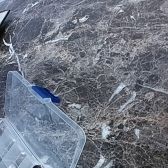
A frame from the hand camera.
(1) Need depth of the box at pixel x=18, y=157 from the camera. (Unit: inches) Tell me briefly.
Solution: Approximately 7.9 inches.
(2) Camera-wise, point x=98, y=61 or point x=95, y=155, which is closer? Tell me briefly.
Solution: Looks like point x=95, y=155.
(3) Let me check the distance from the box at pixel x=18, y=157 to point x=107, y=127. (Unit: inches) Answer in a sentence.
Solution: My estimate is 4.5 inches.
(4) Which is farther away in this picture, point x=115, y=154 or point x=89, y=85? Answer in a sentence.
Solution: Point x=89, y=85 is further.
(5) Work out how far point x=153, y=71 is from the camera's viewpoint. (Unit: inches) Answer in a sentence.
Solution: It's roughly 6.8 inches from the lens.
